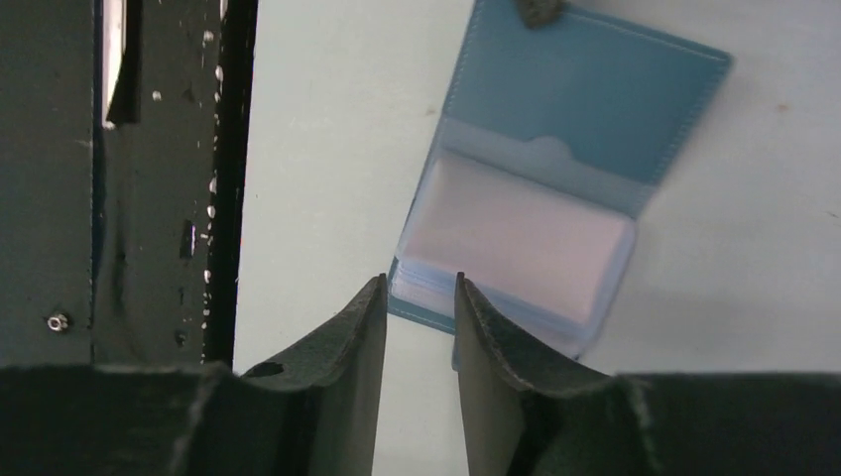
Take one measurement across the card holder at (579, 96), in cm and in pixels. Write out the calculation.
True span ≈ 10.6 cm
Opposite edges: (432, 142), (642, 210)
Span in pixels = √((642 − 432)² + (210 − 142)²) = 221 px
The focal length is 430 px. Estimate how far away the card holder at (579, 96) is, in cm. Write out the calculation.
Depth = focal length × true span / span in pixels = 430 × 10.6 / 221 = 20.6 cm
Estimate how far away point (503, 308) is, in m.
0.20
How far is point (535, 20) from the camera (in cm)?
17.7
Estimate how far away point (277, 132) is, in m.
0.21
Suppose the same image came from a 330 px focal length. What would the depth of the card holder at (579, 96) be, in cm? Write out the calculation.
Depth = focal length × true span / span in pixels = 330 × 10.6 / 221 = 15.8 cm
